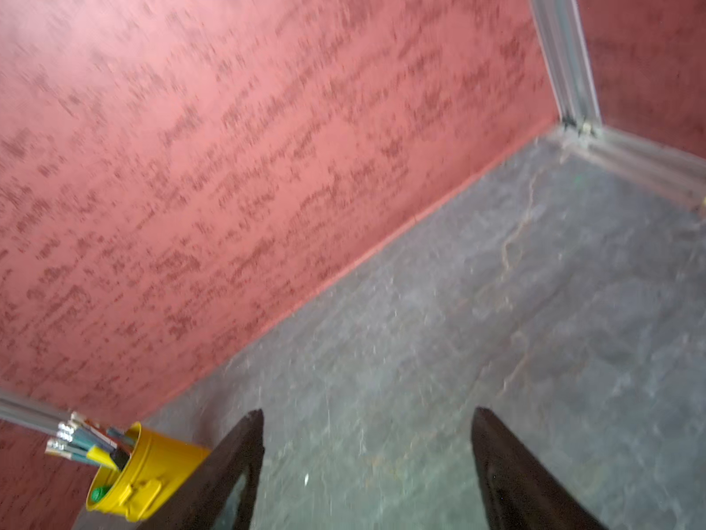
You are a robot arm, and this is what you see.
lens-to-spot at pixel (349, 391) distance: 15.1 inches.
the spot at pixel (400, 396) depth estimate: 13.1 inches.
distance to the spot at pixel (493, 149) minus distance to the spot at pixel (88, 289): -3.2 inches.
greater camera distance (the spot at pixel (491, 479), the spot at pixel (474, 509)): The spot at pixel (474, 509).
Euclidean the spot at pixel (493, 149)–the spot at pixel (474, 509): 17.3 inches.
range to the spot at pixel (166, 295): 22.2 inches.
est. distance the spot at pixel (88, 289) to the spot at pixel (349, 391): 19.9 inches.
